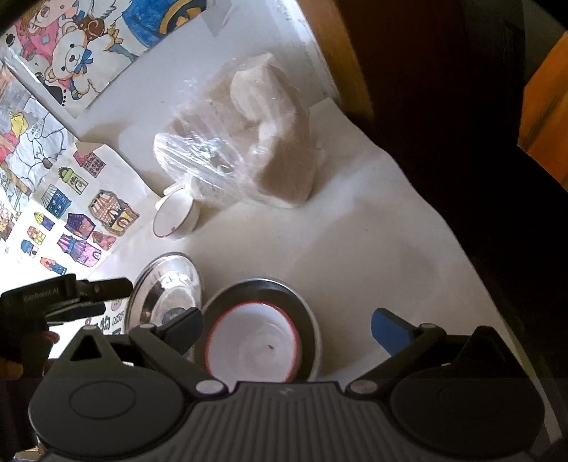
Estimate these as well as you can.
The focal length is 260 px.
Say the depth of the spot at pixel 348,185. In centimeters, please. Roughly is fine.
29cm.
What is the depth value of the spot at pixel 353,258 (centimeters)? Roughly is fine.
25cm.
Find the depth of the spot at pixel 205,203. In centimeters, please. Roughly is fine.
35cm.
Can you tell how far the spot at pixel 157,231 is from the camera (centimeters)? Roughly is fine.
37cm.
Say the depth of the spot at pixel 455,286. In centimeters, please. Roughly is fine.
19cm.
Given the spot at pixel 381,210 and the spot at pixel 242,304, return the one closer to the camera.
The spot at pixel 242,304.
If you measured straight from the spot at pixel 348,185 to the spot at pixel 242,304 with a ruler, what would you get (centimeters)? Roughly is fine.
17cm.
